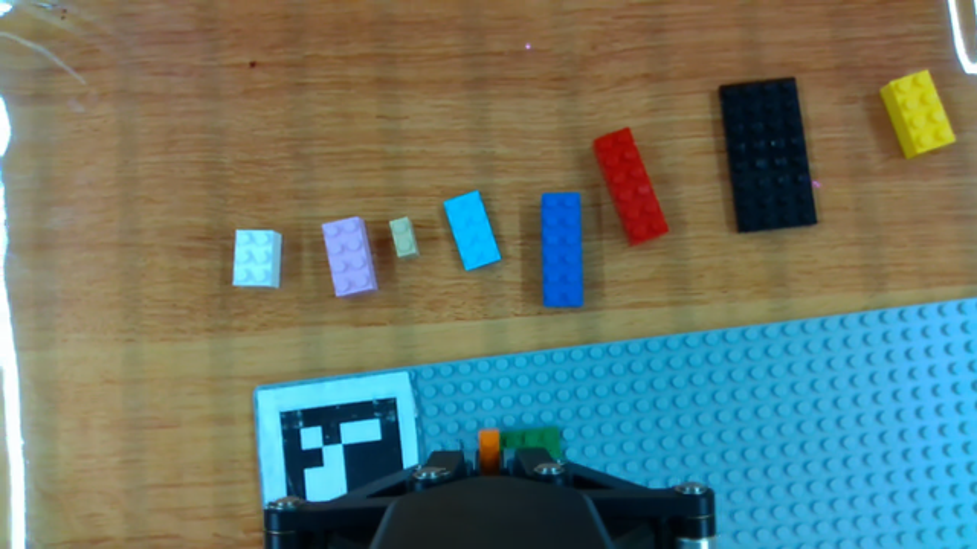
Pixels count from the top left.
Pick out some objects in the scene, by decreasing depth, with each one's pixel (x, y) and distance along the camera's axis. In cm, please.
1. light blue lego brick: [467, 218]; 29.6 cm
2. white lego brick: [257, 258]; 29.4 cm
3. white lego brick: [403, 237]; 29.3 cm
4. black and white marker: [319, 439]; 29.1 cm
5. purple lego brick: [348, 253]; 29.1 cm
6. black lego brick: [771, 182]; 29.0 cm
7. light blue lego brick: [561, 214]; 28.9 cm
8. red lego brick: [628, 182]; 28.8 cm
9. green lego brick: [548, 438]; 28.5 cm
10. yellow lego brick: [918, 115]; 28.3 cm
11. light blue lego brick: [846, 430]; 28.2 cm

